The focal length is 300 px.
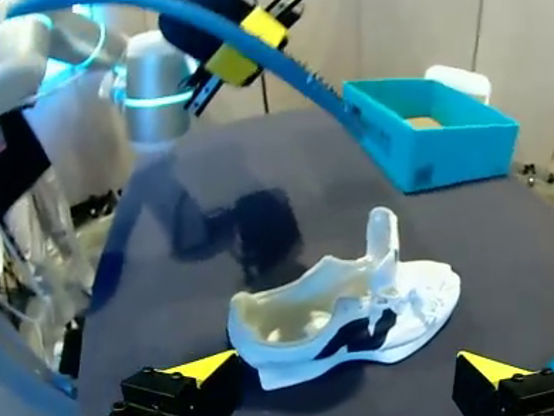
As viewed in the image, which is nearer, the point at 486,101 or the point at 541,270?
the point at 541,270

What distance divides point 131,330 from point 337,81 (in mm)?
1849

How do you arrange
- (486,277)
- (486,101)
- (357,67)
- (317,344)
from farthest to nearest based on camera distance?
(357,67) > (486,101) > (486,277) > (317,344)

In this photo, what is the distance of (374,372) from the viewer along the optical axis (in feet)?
0.972

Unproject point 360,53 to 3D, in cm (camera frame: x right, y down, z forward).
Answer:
(48.6, -105.0, 175.6)

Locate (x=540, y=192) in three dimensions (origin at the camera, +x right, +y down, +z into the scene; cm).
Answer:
(193.4, -19.7, 160.4)

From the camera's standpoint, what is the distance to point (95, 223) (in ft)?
7.072

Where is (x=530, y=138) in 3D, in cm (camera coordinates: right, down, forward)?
(186.6, -62.7, 163.9)

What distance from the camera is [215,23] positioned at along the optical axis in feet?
0.341

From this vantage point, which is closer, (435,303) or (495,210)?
(435,303)

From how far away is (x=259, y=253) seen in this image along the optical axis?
48.7 cm

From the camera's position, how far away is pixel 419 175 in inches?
20.77

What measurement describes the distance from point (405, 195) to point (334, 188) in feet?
0.472

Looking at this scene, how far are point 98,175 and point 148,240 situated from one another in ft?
6.463

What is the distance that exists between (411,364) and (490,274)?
0.674 ft

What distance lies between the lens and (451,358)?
284mm

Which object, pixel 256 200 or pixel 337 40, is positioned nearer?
pixel 256 200

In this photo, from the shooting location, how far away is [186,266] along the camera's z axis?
49.2cm

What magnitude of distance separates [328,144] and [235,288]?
47.5cm

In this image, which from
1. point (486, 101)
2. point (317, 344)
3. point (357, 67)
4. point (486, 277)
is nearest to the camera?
point (317, 344)

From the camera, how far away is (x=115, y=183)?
2198 millimetres

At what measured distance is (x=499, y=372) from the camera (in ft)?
0.220

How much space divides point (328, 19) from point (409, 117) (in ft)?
3.701
